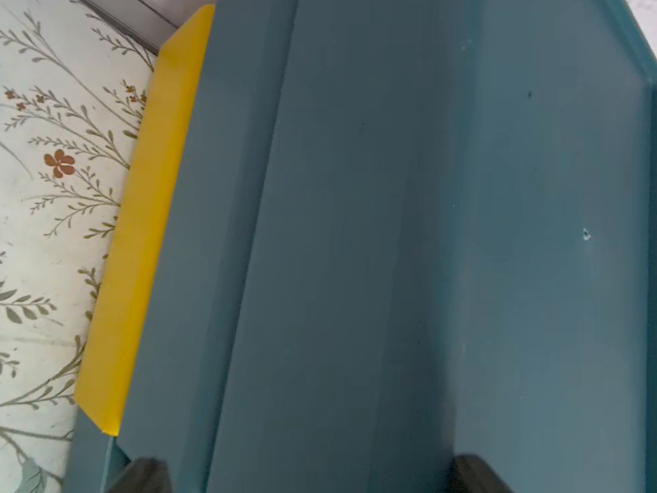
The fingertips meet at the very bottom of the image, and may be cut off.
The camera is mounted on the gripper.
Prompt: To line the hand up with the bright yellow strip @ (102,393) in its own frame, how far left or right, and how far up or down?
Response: It's 9.9 cm left and 6.8 cm down in the gripper's frame.

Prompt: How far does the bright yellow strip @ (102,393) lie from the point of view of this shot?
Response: 20.5 cm from the camera.

